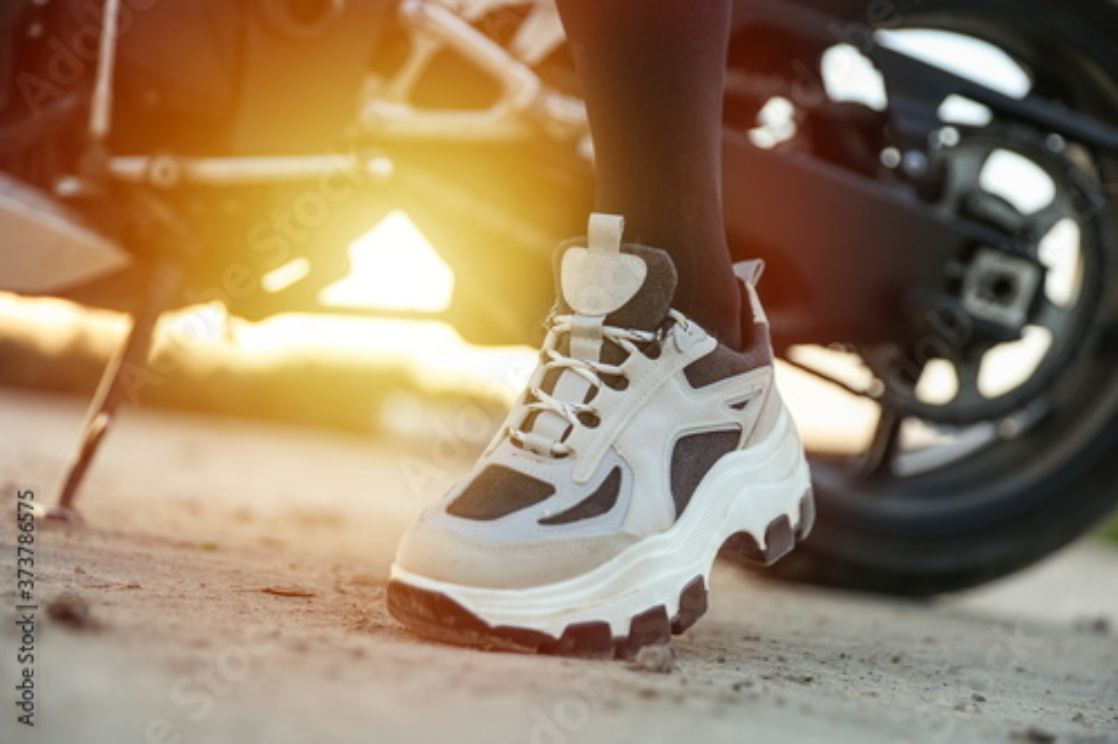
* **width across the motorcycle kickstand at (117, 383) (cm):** 2.6
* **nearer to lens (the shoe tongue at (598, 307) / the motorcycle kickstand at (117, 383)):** shoe tongue
